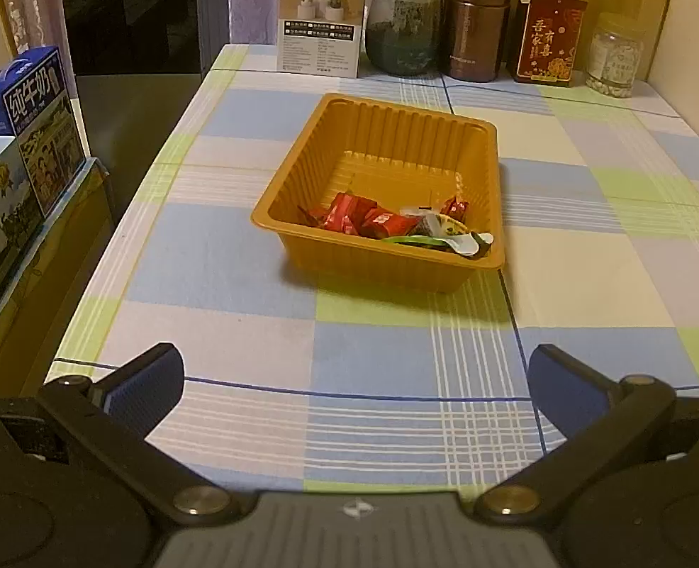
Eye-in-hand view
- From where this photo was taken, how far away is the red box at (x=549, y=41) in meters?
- The camera is 0.781 m from the red box at (x=549, y=41).
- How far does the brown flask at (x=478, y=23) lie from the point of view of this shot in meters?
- It's 0.764 m away.
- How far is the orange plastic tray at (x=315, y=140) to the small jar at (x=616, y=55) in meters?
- They're about 0.610 m apart.
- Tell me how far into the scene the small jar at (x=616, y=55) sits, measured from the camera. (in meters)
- Somewhere near 0.786 m.
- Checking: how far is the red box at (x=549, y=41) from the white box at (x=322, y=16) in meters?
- My estimate is 0.386 m.
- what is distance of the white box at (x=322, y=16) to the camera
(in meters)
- Close to 0.731 m.
